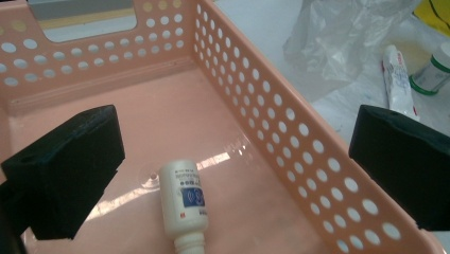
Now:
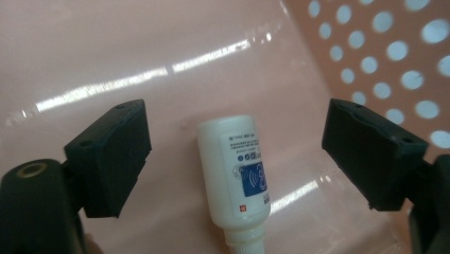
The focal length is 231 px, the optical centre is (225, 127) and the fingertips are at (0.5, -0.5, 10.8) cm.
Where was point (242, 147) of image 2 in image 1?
[183, 177]
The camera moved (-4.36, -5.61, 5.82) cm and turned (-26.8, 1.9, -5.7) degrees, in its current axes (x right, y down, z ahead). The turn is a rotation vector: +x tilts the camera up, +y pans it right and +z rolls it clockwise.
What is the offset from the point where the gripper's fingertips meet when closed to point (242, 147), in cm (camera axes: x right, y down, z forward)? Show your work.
In image 1: (183, 177)
Lens distortion: small
Without the rotation = (183, 177) rotated by (26.8, -1.9, 5.7) degrees = (175, 62)
Shift in y = 62 - 147 = -85 px
Pixels from centre = 62 - 127 = -65 px
Depth = (focal length * move down - pixels from centre * move ahead) / shift = (231 * (-5.61) - (-65) * 5.82) / (-85) = (-1295.91 - (-378.3)) / (-85) = -917.61 / (-85) = 10.8 cm
Right of the camera = (x - centre x) * depth / focal length = (242 - 225) * 10.8 / 231 = 0.8 cm
Down from the camera = (y - centre y) * depth / focal length = (147 - 127) * 10.8 / 231 = 0.9 cm
From the fingertips = (right, down, depth) - fingertips = (0.8, 0.9, 10.8) - (0.5, -0.5, 10.8) = (0.3, 1.4, 0.0) cm
Would closing now pinch that exact spot? maybe
